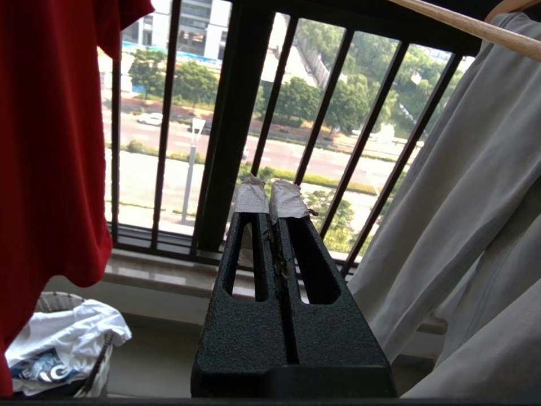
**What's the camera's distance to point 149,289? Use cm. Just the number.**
114.0

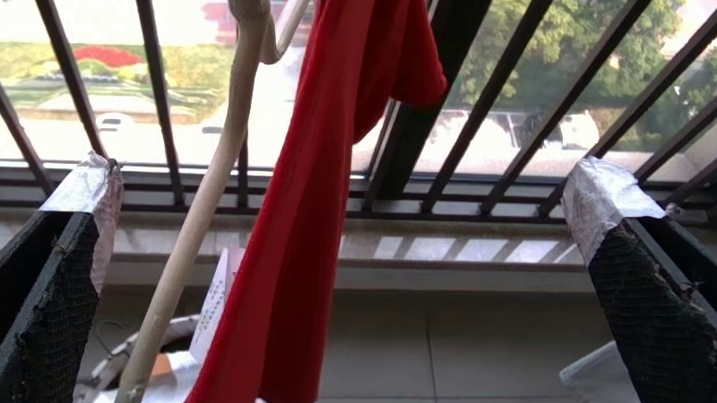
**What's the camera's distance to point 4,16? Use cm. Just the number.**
78.6

